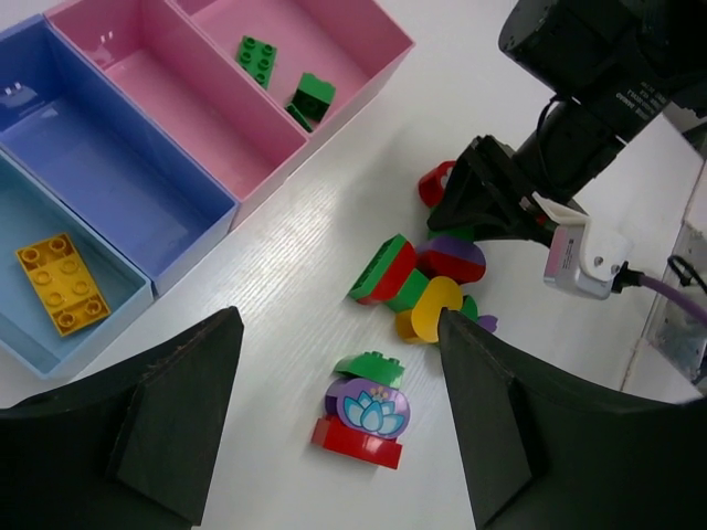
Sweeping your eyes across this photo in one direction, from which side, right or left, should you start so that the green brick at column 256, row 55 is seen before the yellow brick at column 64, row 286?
right
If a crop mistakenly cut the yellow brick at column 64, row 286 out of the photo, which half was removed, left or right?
left
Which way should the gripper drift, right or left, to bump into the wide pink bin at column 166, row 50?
left
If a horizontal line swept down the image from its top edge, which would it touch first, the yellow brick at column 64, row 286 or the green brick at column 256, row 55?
the green brick
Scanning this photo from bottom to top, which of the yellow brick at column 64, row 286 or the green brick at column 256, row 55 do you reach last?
the green brick
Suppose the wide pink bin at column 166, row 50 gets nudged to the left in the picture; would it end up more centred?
no
